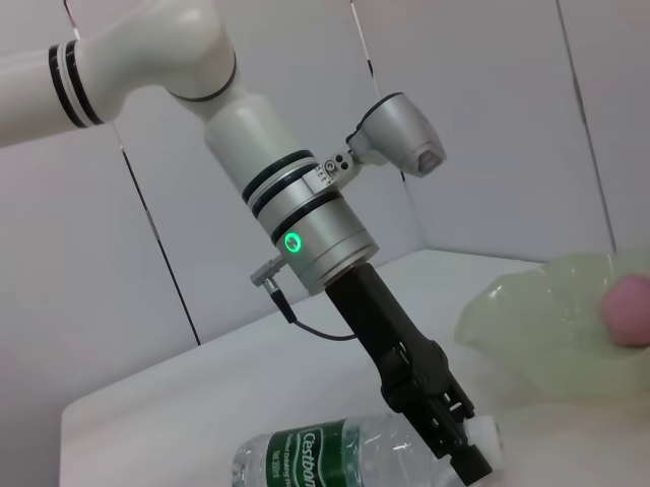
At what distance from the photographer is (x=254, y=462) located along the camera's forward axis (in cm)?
42.8

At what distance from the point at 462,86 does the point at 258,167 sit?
1.596 feet

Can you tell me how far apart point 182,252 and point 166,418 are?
0.963 feet

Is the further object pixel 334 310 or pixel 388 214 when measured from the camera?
pixel 388 214

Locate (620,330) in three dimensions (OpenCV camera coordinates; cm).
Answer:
(23.1, 6.9, 49.8)

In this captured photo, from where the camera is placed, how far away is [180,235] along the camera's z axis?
91.1 cm

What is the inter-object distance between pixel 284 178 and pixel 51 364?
632 millimetres

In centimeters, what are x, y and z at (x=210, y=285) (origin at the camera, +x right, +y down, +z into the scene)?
(-18.4, 6.2, 93.5)

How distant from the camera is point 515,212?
800mm

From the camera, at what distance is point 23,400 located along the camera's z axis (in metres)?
0.860

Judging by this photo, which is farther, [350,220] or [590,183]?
[590,183]

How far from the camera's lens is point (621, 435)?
40.8 centimetres

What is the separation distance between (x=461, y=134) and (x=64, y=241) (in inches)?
22.29

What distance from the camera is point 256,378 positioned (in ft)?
2.352

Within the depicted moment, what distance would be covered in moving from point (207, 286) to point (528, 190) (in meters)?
0.482

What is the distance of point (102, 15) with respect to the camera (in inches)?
32.97

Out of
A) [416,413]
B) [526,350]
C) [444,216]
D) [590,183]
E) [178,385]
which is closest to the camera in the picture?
[416,413]

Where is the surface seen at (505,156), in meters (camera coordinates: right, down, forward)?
(0.219, -0.111, 0.779)

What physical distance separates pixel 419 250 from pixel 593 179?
413 mm

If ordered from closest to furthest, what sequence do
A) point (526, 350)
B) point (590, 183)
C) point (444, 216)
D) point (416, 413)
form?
1. point (416, 413)
2. point (526, 350)
3. point (590, 183)
4. point (444, 216)

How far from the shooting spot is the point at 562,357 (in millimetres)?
496

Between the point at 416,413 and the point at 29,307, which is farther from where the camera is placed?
the point at 29,307

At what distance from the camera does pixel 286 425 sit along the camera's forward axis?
579 millimetres
